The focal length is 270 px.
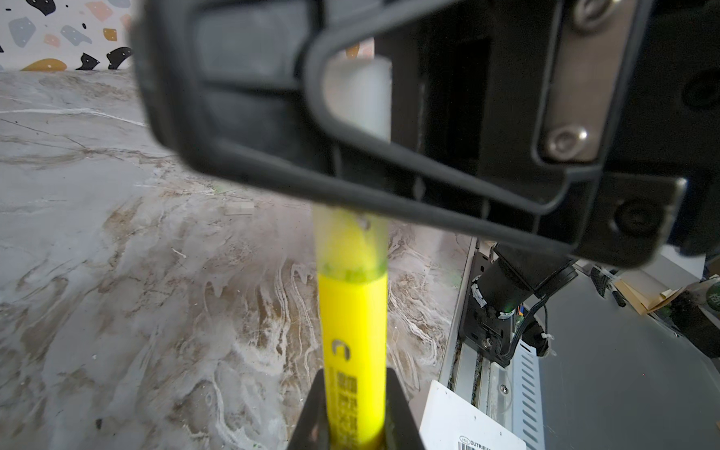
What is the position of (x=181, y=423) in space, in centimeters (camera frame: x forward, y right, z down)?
(20.4, -13.4, 13.9)

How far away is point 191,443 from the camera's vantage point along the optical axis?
19.8 centimetres

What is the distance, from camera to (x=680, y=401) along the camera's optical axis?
43.8cm

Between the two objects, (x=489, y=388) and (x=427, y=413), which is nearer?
(x=427, y=413)

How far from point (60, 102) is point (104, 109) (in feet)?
0.16

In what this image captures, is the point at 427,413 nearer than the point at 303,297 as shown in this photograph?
Yes

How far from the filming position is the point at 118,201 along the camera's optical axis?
1.038 feet

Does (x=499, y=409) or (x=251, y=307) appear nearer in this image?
(x=251, y=307)

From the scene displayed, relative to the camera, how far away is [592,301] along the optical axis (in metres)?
0.55

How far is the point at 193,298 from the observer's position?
27.1cm

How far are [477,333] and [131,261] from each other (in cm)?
41.1

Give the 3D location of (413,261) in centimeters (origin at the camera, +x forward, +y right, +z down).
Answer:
(43.6, 8.6, 5.5)

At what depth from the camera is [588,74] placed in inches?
2.15

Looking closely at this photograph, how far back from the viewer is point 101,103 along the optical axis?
426 mm

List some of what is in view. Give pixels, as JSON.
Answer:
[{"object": "translucent cap", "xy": [351, 245]}]

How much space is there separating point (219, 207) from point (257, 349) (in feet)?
0.62

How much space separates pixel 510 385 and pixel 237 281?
34.9 centimetres

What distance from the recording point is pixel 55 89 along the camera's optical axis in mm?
409
